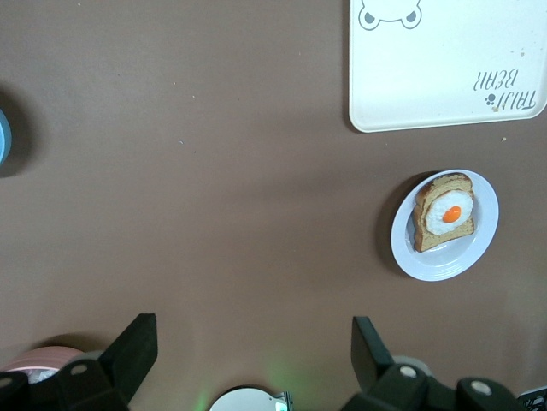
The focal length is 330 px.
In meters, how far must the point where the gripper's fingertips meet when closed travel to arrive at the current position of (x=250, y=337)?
0.516

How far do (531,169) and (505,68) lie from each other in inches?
8.36

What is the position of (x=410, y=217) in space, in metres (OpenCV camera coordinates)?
(0.245, 0.016, 0.603)

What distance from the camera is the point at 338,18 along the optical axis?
1.629 feet

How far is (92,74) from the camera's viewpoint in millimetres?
461

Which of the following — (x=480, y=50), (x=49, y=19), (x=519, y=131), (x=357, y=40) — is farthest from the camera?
(x=519, y=131)

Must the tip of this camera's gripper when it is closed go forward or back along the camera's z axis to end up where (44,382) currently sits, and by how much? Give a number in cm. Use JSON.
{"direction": "back", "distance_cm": 5.6}

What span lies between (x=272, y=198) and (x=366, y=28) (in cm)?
30.3

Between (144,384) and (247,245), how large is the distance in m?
0.344

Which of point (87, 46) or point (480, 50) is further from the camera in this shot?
point (480, 50)

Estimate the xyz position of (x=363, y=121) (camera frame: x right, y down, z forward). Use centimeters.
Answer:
(14.6, -14.6, 55.0)

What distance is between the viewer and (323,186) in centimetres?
57.5

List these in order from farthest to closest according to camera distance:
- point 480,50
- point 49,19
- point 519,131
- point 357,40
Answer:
point 519,131
point 480,50
point 357,40
point 49,19

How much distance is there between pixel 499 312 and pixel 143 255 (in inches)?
30.42

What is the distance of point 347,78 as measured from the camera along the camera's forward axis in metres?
0.526

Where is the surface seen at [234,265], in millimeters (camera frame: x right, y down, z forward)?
(-74, 101, 591)

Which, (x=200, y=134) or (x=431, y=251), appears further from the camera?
(x=431, y=251)

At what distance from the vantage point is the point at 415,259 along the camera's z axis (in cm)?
63.4

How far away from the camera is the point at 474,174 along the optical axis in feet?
1.908

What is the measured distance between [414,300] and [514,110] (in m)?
0.409

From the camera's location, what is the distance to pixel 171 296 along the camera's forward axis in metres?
0.587

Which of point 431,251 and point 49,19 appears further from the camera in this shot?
point 431,251

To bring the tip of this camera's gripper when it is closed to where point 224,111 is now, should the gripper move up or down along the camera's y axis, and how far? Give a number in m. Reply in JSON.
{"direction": "up", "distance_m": 0.212}

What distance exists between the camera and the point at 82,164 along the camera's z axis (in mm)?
494

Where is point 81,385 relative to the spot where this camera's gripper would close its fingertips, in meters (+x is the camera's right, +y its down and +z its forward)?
(-0.049, -0.009, -0.065)

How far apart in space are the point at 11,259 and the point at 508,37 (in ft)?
2.909

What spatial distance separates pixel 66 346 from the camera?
22.73 inches
